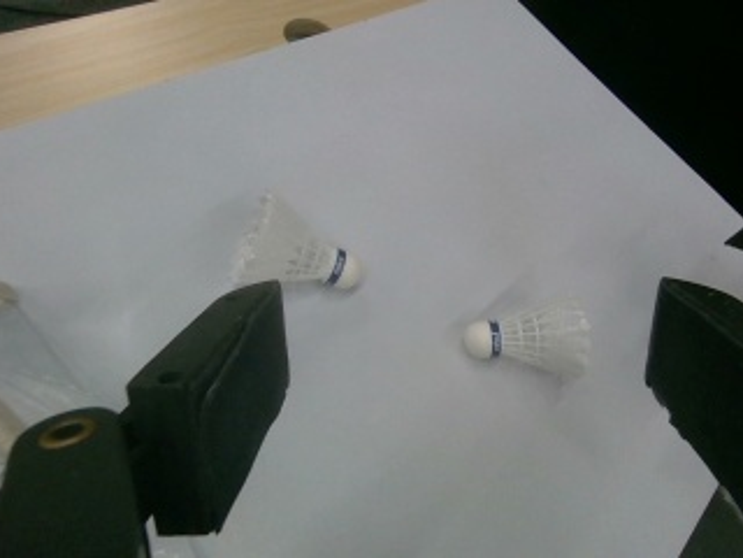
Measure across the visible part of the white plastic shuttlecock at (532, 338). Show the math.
Actual span ~ 8.1 cm
Edges: (465, 338), (588, 338)
Span in the image = 588 - 465 = 123 px
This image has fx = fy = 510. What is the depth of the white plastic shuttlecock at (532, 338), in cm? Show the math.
Depth = focal length * actual span / span in the image = 510 * 8.1 / 123 = 33.6 cm
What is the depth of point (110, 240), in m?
0.31
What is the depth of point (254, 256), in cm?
29.1
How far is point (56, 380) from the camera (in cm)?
27.1
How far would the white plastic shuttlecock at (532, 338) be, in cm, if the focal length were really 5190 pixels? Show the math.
Depth = focal length * actual span / span in the image = 5190 * 8.1 / 123 = 341.8 cm
